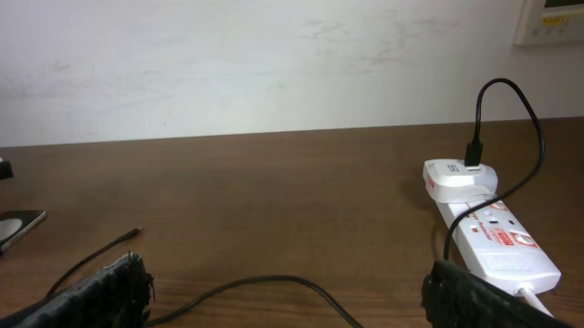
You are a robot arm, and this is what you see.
In terms of distance to the camera, between the point at [448, 224] and the point at [568, 294] the larger belongs to the point at [448, 224].
The scene depth at the point at [414, 76] is 561 mm.
From the lens, the point at [98, 117] is about 662 mm away.
The point at [204, 96] sits 616 mm from the camera.
From the lens, the point at [244, 90] is about 603 mm away.
